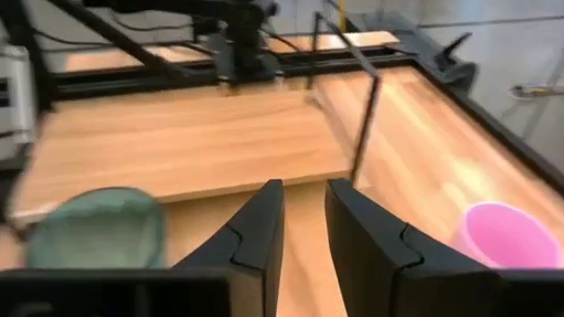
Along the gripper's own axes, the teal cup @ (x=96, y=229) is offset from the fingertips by 21.0 centimeters to the left, 18.5 centimeters down and 23.7 centimeters forward.
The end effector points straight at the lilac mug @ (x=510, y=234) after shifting 22.2 centimeters to the right and 16.3 centimeters down.
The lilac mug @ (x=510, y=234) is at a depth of 35.1 centimeters.
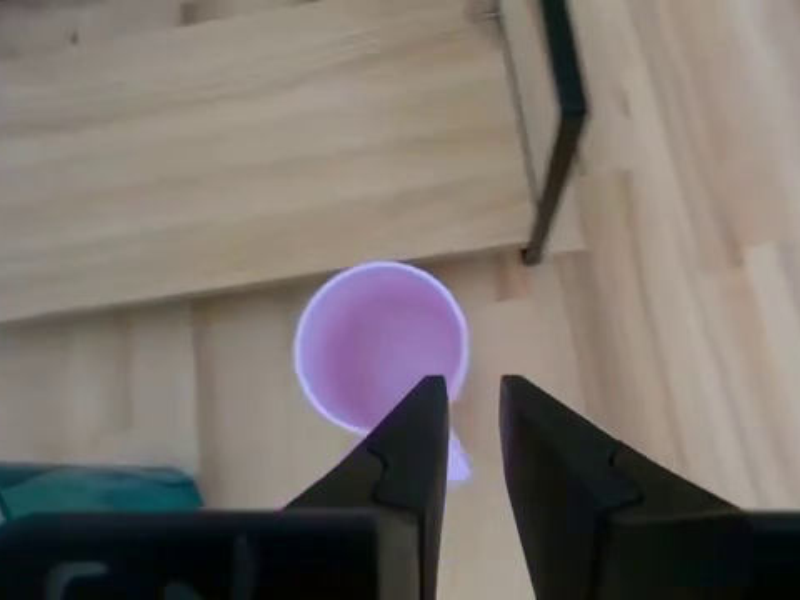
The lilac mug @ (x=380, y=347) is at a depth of 35.5 centimeters.
